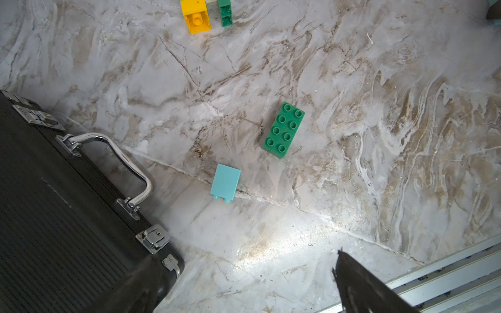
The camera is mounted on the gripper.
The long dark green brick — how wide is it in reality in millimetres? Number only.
32

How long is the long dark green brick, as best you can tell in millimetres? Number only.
66

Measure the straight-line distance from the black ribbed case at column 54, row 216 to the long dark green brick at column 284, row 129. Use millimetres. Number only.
263

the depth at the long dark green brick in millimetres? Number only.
230

